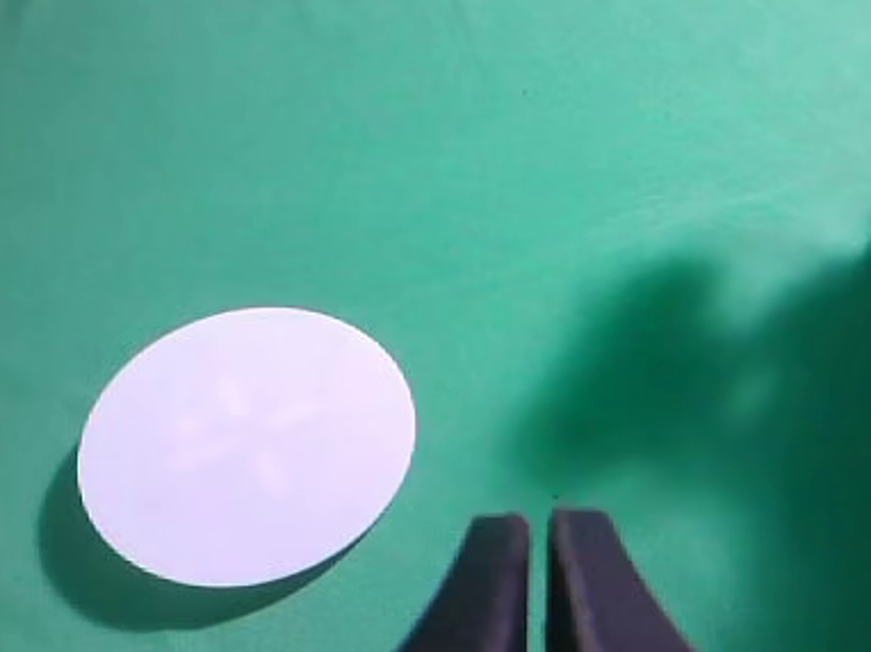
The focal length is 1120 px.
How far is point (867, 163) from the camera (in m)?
0.46
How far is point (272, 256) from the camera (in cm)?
47.3
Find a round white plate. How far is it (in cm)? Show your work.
Position in the image: (251, 443)
Endpoints: (80, 446), (413, 446)
Size in pixels = 413 − 80 = 333 px
Physical size ≈ 11.9 cm
Distance = focal length × physical size ÷ size in pixels = 1120 × 11.9 ÷ 333 = 40.0 cm
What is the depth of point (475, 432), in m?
0.40
